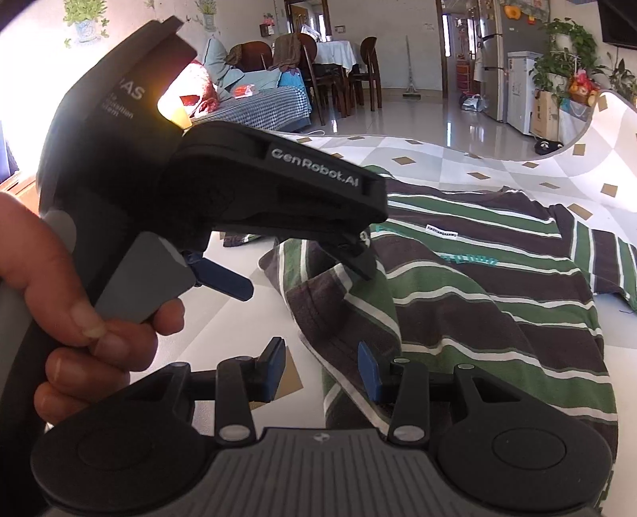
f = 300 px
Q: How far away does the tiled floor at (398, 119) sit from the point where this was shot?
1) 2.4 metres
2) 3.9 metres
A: 1) 2.4 metres
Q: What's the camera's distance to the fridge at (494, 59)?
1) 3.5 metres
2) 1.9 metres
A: 2) 1.9 metres
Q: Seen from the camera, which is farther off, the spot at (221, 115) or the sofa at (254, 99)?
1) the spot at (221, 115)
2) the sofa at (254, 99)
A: 2) the sofa at (254, 99)
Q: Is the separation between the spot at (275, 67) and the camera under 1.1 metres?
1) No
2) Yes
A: 1) No
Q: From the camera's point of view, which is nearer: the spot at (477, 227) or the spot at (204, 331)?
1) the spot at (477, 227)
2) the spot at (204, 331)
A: 2) the spot at (204, 331)
